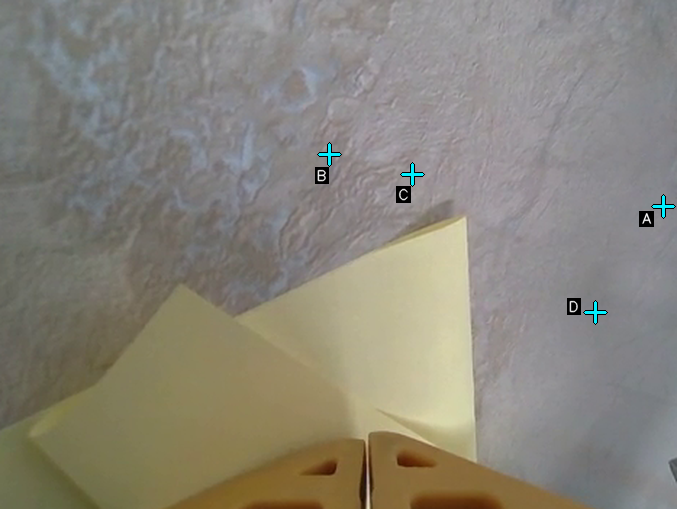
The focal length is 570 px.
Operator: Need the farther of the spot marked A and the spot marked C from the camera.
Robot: The spot marked A
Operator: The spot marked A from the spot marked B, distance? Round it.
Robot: 15 cm
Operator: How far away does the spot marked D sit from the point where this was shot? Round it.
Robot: 16 cm
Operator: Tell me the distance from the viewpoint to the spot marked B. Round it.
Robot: 8 cm
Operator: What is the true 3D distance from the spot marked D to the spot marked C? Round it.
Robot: 10 cm
